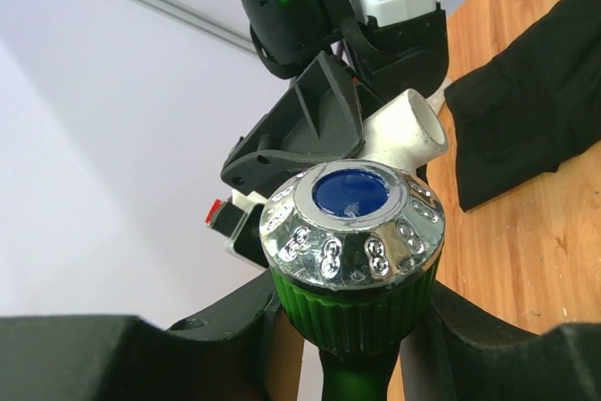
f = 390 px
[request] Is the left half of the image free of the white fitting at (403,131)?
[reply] Yes
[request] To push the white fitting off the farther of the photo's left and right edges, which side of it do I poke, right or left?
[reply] Right
